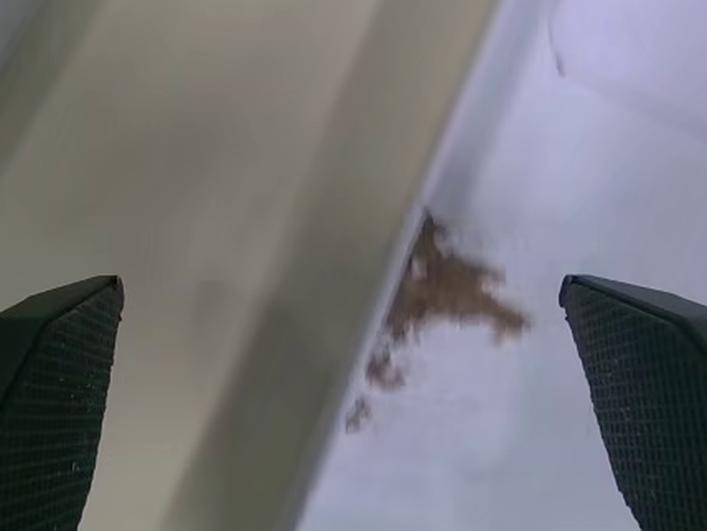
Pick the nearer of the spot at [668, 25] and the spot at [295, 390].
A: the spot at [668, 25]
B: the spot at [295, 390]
B
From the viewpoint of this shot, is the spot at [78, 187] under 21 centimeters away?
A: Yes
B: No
A
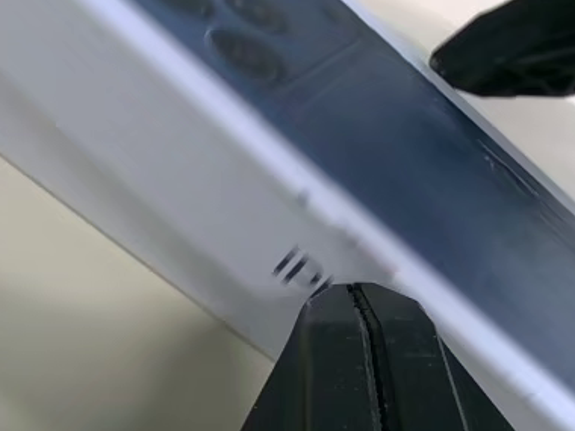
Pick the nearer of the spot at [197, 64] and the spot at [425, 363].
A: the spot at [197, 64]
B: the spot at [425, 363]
B
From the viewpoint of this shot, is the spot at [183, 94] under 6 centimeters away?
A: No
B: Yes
A
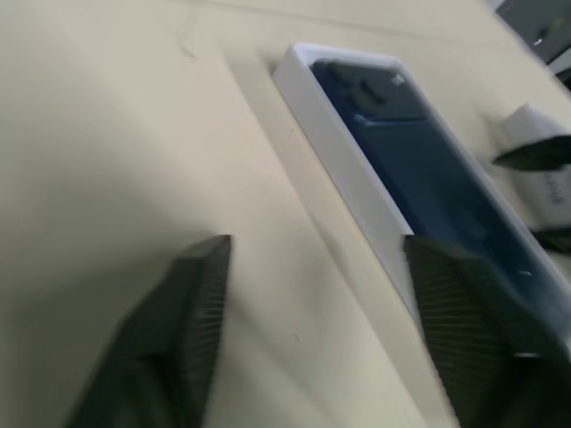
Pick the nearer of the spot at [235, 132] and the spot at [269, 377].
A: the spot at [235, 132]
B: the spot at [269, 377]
B
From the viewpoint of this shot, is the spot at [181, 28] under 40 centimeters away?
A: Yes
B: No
A
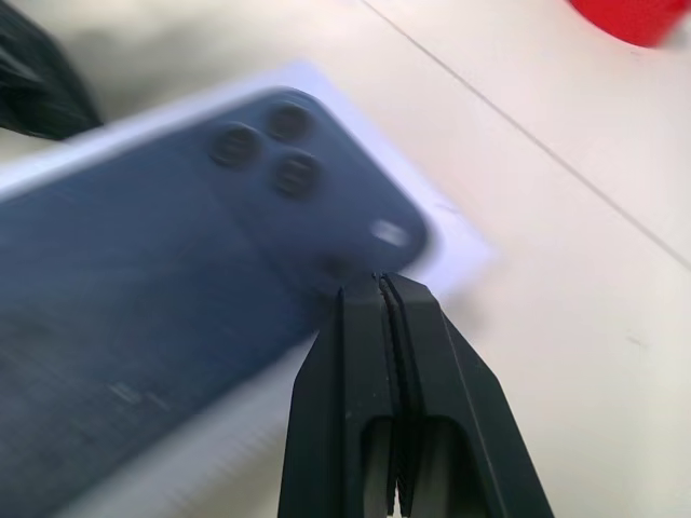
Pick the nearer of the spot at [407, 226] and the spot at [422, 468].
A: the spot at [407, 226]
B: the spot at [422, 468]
B
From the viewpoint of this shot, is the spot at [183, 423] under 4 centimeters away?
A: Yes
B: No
B
